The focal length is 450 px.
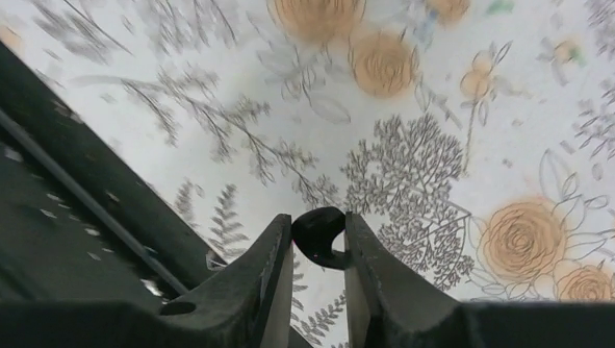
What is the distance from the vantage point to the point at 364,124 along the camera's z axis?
0.203 metres

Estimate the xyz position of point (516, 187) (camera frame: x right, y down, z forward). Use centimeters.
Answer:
(9.7, 0.6, 20.6)

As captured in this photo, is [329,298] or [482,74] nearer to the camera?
[329,298]

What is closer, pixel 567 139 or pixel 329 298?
pixel 329 298

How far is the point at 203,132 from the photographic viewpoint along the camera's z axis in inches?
8.09

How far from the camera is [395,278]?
0.278ft

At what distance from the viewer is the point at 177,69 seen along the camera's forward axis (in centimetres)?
20.1

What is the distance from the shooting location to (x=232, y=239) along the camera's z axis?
0.698 ft

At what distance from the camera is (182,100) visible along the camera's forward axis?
0.203 m

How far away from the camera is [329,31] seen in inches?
7.77

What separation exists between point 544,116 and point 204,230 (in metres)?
0.165

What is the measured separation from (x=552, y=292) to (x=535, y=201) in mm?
46

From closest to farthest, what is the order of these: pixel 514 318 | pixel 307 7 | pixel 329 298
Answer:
1. pixel 514 318
2. pixel 329 298
3. pixel 307 7

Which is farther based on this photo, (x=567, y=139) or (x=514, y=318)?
(x=567, y=139)

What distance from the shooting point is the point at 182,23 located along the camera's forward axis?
7.81 inches

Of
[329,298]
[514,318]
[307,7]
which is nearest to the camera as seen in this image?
[514,318]

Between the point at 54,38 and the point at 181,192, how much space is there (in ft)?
0.288

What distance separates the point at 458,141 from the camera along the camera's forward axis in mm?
203

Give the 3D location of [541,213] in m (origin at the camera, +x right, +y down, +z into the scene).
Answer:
(0.110, 0.018, 0.207)

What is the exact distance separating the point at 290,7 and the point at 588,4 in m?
0.132

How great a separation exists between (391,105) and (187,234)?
0.113 metres

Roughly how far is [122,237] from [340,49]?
5.28 inches

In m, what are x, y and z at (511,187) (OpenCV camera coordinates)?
(0.095, 0.006, 0.206)
